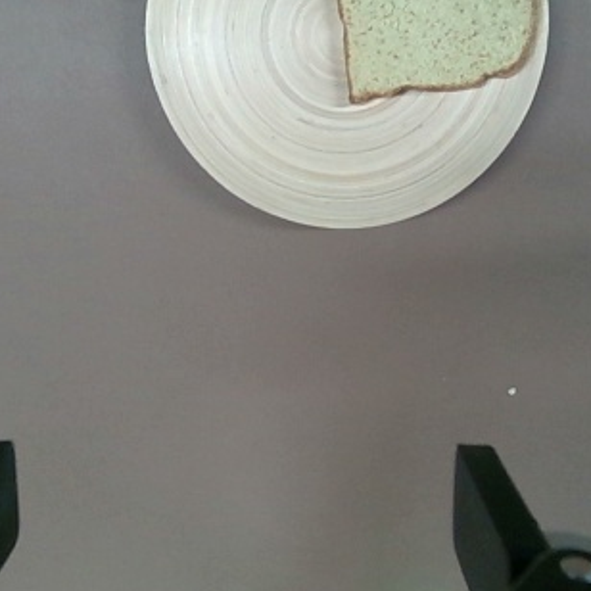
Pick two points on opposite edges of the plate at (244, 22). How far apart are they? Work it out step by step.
Actual size: about 30.1 cm
Edge pixels: (146, 23), (547, 23)
Size in pixels = 547 - 146 = 401 px
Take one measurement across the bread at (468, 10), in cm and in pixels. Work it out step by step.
Actual size: about 14.3 cm
Edge pixels: (344, 27), (538, 1)
Size in pixels = sqrt((538 - 344)^2 + (27 - 1)^2) = 196 px
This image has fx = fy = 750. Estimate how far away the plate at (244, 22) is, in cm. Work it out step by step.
Distance = focal length * actual size / size in pixels = 750 * 30.1 / 401 = 56.3 cm
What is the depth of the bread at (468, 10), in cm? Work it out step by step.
Distance = focal length * actual size / size in pixels = 750 * 14.3 / 196 = 54.7 cm
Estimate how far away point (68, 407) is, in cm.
66.1
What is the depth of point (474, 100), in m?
0.572
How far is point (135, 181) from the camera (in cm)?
62.8
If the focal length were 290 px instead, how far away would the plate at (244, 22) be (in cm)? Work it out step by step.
Distance = focal length * actual size / size in pixels = 290 * 30.1 / 401 = 21.8 cm
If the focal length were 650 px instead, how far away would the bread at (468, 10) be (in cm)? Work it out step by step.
Distance = focal length * actual size / size in pixels = 650 * 14.3 / 196 = 47.4 cm
